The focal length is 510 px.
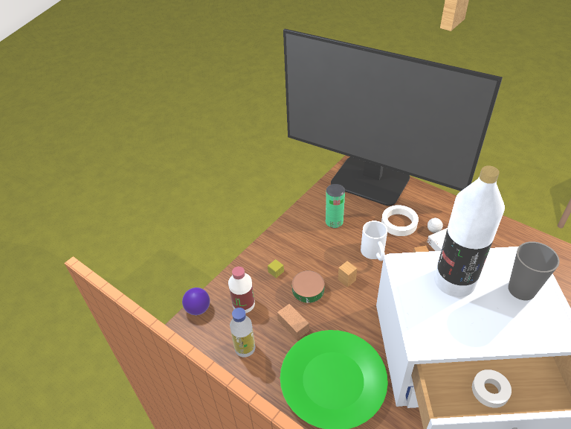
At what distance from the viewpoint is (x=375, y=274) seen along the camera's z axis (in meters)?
1.38

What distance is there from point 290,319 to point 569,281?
2.451ft

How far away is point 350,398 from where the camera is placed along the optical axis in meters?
1.13

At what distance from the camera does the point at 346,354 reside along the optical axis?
1.20 meters

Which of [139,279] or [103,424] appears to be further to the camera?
[139,279]

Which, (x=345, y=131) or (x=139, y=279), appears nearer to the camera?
(x=345, y=131)

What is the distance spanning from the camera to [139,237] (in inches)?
102.32

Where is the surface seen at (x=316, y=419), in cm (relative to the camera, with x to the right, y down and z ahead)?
(6.6, 44.0, 108.6)

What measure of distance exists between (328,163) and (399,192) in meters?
1.40

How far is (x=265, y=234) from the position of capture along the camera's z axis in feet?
4.91

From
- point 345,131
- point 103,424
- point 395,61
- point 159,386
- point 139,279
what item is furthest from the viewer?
point 139,279

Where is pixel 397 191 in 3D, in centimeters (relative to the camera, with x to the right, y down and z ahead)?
(35.1, -7.3, 159.0)

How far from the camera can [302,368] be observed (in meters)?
1.18

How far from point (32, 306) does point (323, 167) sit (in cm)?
165.5

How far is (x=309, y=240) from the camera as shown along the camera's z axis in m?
1.47

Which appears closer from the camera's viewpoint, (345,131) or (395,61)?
(395,61)

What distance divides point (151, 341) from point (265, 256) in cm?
58.1

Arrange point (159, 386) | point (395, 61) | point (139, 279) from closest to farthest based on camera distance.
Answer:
1. point (159, 386)
2. point (395, 61)
3. point (139, 279)

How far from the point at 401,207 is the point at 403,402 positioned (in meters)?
0.60

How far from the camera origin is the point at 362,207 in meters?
1.56

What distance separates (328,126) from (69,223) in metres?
1.73

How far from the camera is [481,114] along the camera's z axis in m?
1.29

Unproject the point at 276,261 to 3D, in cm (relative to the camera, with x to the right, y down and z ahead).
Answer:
(-2.3, 12.6, 138.1)
